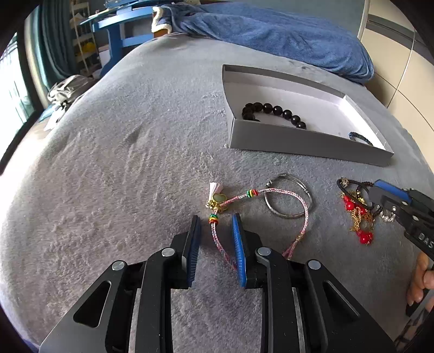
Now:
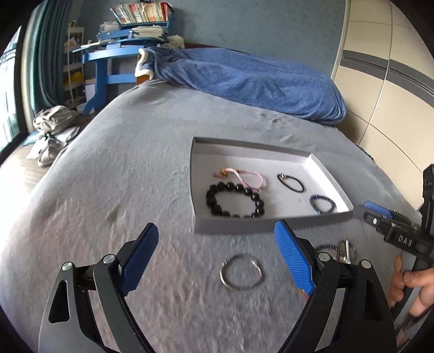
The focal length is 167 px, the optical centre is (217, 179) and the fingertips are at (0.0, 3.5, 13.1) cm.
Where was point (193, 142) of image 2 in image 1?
[223, 70]
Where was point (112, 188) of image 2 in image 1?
[133, 113]
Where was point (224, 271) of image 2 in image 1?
[269, 194]
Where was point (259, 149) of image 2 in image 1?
[293, 81]
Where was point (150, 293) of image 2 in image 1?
[174, 222]
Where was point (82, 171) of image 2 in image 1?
[100, 103]
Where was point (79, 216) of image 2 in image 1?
[93, 143]
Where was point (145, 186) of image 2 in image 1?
[172, 107]
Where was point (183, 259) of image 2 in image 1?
[218, 177]
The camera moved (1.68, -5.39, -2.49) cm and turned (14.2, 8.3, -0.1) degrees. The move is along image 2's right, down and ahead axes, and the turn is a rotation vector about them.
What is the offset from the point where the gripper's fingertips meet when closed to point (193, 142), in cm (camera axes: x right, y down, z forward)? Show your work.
In image 1: (223, 70)
Lens distortion: too large to triangulate
Depth ≈ 29.4 cm
Right of the camera = (x − centre x) × depth ÷ focal length = (193 − 217) × 29.4 ÷ 167 = -4.2 cm
Down from the camera = (y − centre y) × depth ÷ focal length = (142 − 179) × 29.4 ÷ 167 = -6.5 cm
Offset = (right, down, depth) − fingertips = (-4.2, -6.5, 29.4) − (0.0, 3.5, 13.1) = (-4.2, -10.0, 16.3) cm
Between the fingers? no
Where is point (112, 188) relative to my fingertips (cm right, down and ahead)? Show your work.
In image 1: (133, 113)
Lens distortion: too large to triangulate
Depth ≈ 21.3 cm
Right of the camera ≈ -15.5 cm
Down from the camera ≈ 1.3 cm
Offset = (right, down, depth) − fingertips = (-15.5, 1.3, 21.3) − (0.0, 3.5, 13.1) = (-15.5, -2.2, 8.2) cm
Between the fingers? no
